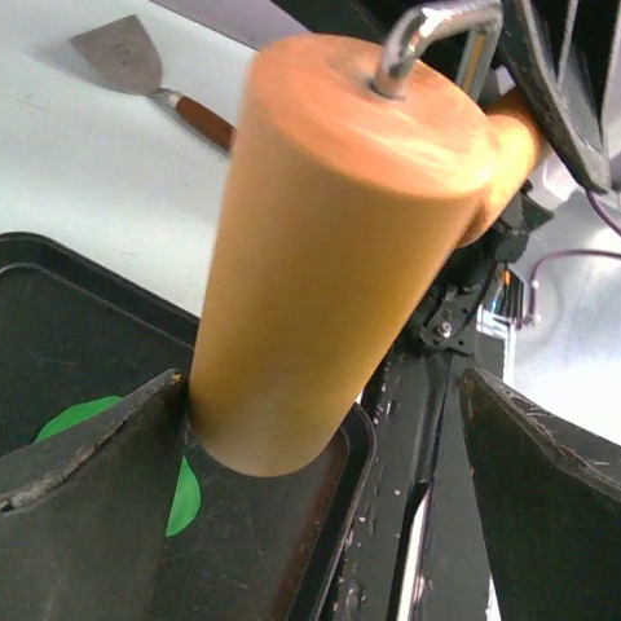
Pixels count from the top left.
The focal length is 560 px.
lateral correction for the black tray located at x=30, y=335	left 0.226 meters
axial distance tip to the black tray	0.171 meters
